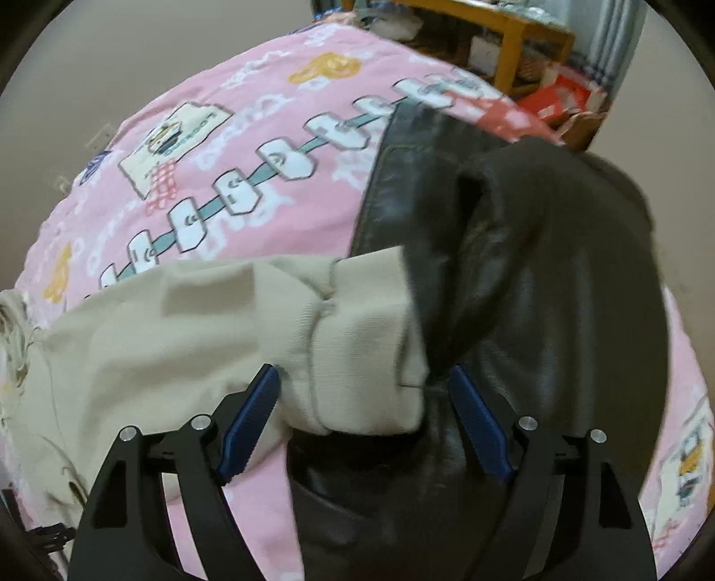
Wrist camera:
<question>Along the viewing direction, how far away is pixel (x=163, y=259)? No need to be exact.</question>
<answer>About 21 cm</answer>
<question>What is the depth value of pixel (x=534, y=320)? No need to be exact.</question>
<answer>About 12 cm</answer>
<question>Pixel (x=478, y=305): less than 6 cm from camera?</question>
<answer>No</answer>
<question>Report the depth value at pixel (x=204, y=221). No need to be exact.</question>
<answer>About 22 cm</answer>
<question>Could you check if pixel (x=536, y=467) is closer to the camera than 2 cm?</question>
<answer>No</answer>
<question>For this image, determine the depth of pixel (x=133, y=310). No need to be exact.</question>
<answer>About 18 cm</answer>
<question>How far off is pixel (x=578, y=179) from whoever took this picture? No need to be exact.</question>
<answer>About 14 cm</answer>
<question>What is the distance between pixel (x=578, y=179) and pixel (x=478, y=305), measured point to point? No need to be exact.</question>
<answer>About 14 cm</answer>
